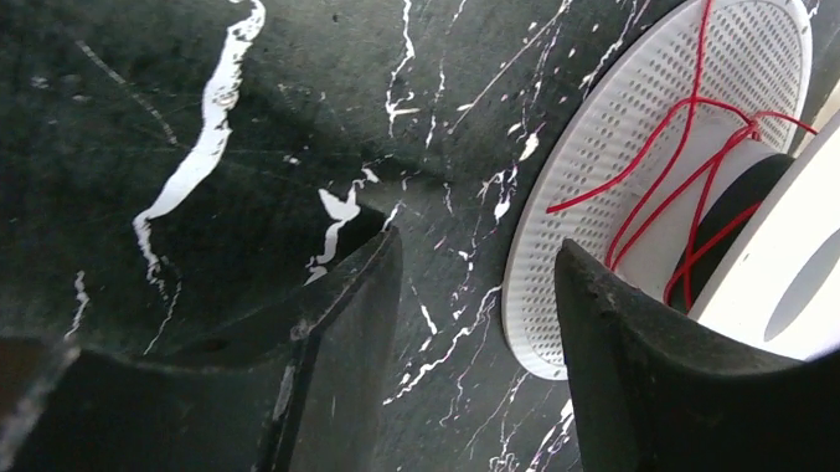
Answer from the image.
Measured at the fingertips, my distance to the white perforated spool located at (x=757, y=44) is 6 in.
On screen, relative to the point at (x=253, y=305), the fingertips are higher.
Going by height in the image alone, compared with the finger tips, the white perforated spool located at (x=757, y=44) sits higher.
